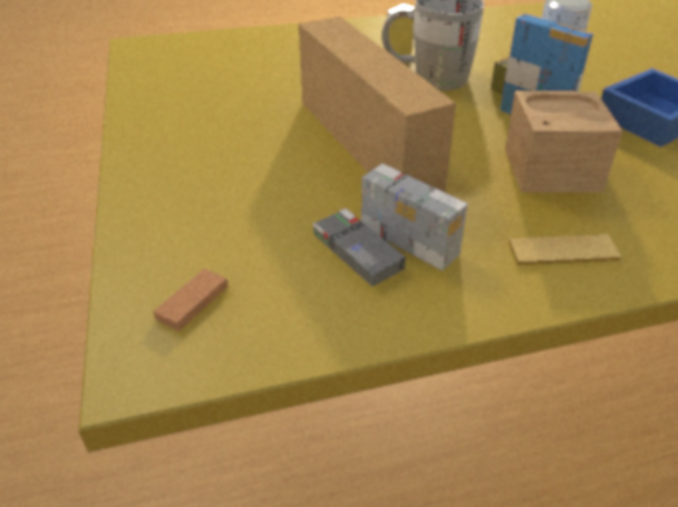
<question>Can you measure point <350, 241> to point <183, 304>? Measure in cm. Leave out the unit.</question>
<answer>15</answer>
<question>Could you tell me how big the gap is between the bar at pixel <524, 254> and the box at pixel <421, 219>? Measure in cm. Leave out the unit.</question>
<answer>5</answer>
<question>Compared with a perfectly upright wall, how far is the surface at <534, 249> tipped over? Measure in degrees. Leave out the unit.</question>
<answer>90</answer>
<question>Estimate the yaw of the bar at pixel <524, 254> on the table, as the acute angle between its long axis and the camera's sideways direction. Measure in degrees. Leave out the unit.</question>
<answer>3</answer>
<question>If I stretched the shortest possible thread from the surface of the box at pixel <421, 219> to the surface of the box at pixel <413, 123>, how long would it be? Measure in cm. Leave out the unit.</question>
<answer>2</answer>
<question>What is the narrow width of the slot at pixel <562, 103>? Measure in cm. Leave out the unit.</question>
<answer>4</answer>
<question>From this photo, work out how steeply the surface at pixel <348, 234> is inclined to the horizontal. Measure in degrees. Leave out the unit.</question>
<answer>0</answer>
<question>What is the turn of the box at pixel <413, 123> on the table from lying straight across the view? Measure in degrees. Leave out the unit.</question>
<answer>63</answer>
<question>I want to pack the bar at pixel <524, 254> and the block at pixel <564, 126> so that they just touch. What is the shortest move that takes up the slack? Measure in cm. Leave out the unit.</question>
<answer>8</answer>
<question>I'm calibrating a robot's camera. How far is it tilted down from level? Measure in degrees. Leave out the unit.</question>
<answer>42</answer>
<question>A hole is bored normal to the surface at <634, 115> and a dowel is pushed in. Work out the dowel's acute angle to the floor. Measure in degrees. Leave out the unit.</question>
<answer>1</answer>
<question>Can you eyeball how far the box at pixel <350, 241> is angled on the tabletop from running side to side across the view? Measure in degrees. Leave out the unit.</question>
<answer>53</answer>
